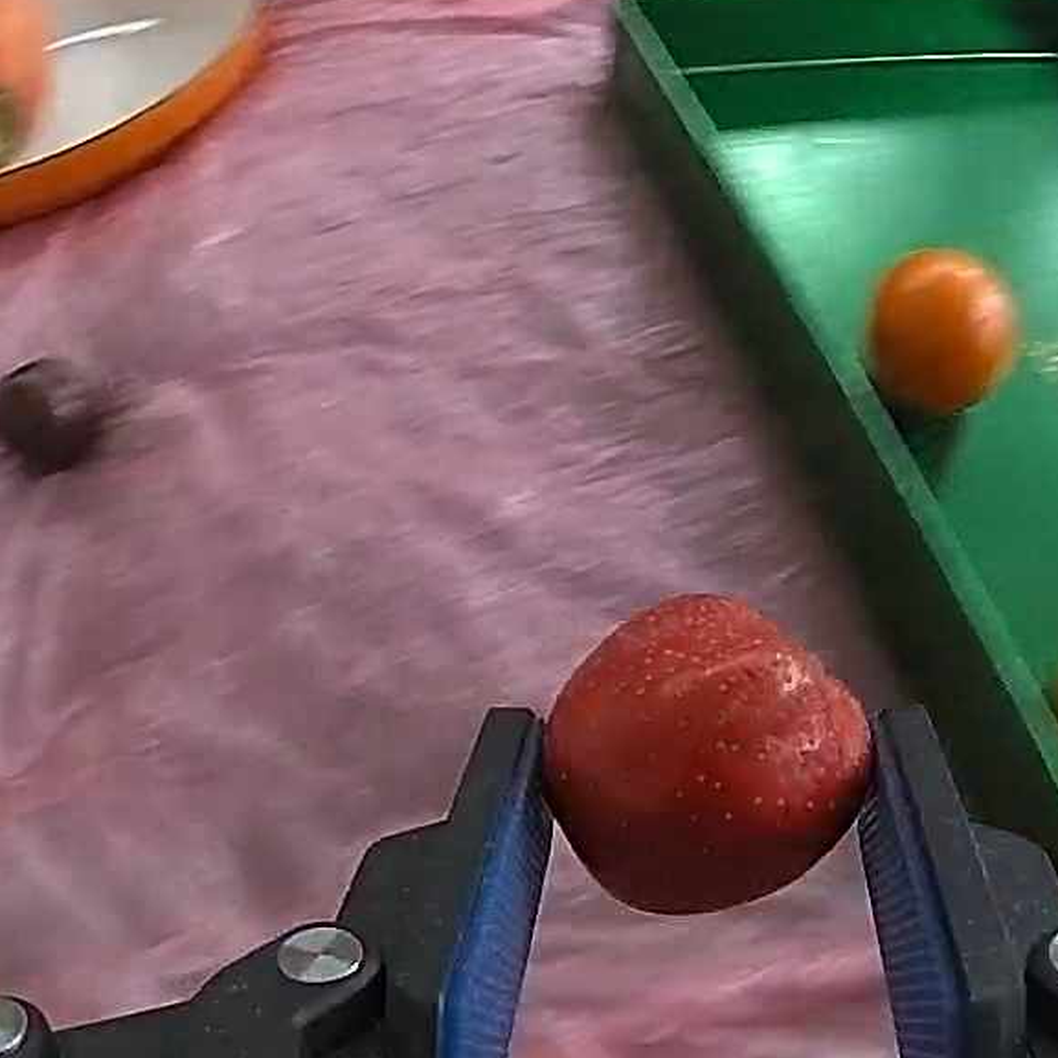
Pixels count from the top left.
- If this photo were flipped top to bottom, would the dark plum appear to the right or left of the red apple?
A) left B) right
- A
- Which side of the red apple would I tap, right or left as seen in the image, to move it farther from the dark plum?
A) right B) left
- B
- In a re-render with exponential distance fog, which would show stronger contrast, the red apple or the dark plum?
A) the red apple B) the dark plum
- A
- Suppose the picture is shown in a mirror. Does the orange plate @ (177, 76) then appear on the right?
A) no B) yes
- B
